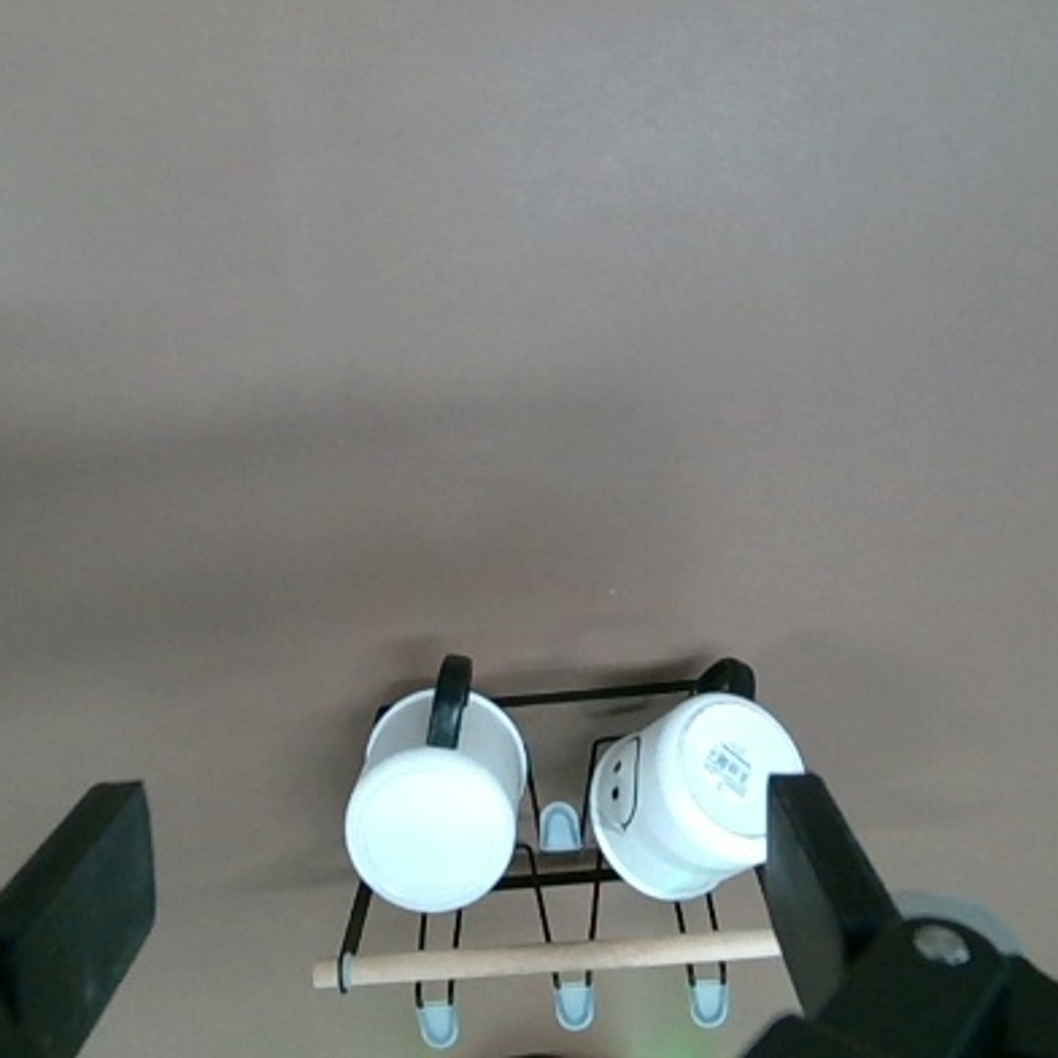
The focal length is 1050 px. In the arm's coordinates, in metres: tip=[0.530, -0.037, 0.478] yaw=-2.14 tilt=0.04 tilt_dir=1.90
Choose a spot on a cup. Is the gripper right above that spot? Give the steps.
Cup: pixel (430, 821)
Spot straight below the gripper: (525, 395)
Error right in the image ≈ -0.046 m
Error up in the image ≈ -0.191 m
Image right, in the arm's axes = (cos(yaw), sin(yaw)) = (cos(-2.14), sin(-2.14)) = (-0.539, -0.842)
Image up, in the arm's axes = (-sin(yaw), cos(yaw)) = (0.842, -0.539)
Move = error right × image right + error up × image up = -0.046 × (-0.539, -0.842) + (-0.191) × (0.842, -0.539) = (-0.136, 0.142) m
Target = tip + move = (0.530, -0.037) + (-0.136, 0.142) = (0.394, 0.105) m
Length of the move = √((-0.136)² + 0.142²) = 0.197 m
Lined up (within 0.02 m)? 0.197 ≥ 0.02, so no
